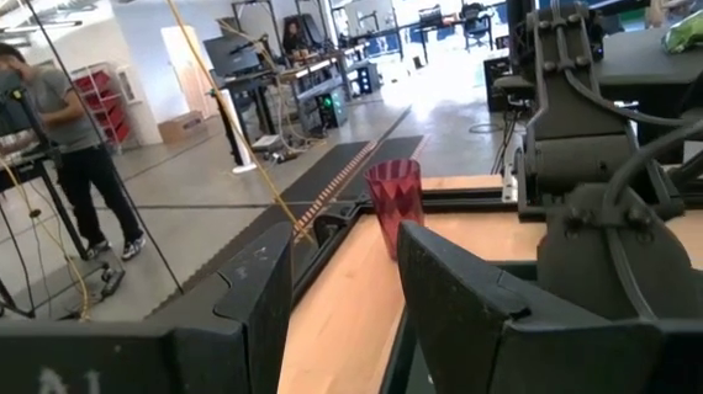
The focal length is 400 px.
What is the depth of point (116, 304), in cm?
237.4
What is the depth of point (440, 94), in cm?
527.2
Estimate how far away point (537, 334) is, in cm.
5.3
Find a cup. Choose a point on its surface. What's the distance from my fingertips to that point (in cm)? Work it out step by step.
Where the fingertips would meet: at (348, 246), depth ~ 11.0 cm
Cup: at (395, 176), depth ~ 67.4 cm
Forward = object depth - fingertip depth = 67.4 - 11.0 = 56.4 cm
Right of the fingertips ~ 13.1 cm
Down from the fingertips ~ -1.8 cm
Straight-line distance = sqrt(forward**2 + right**2 + down**2) = sqrt(56.4**2 + 13.1**2 + (-1.8)**2) = 57.9 cm
